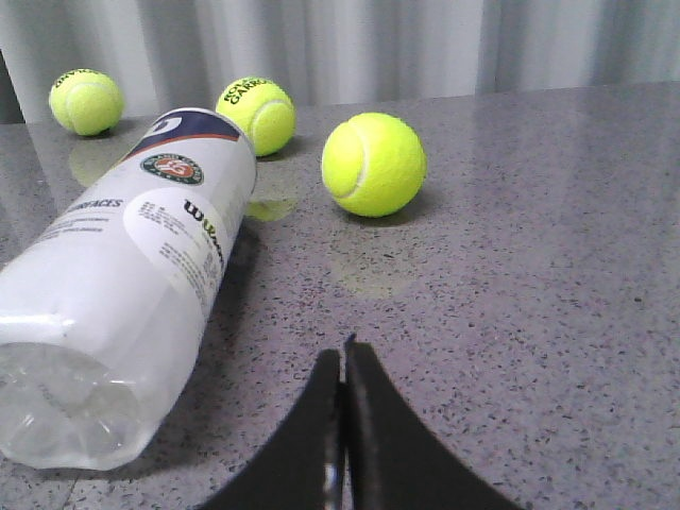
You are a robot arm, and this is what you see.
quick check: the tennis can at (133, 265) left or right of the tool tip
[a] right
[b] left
[b] left
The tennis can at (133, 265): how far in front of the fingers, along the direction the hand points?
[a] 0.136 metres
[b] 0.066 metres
[b] 0.066 metres
